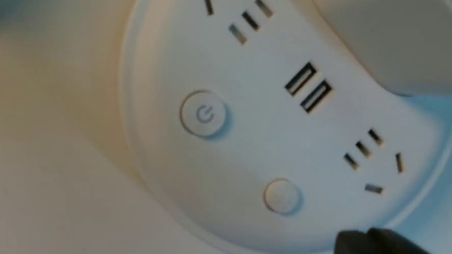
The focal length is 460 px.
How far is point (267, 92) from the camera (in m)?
0.159
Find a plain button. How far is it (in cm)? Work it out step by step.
Position in the image: (282, 195)
Opposite edges: (273, 212), (291, 181)
Span in pixels = √((291 - 273)² + (212 - 181)²) = 36 px
Actual span ≈ 1.2 cm
Depth = focal length · actual span / span in pixels = 460 · 1.2 / 36 = 15.3 cm
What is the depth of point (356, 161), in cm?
16.9
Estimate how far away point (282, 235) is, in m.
0.168
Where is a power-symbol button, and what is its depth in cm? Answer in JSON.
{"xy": [204, 114], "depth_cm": 15.5}
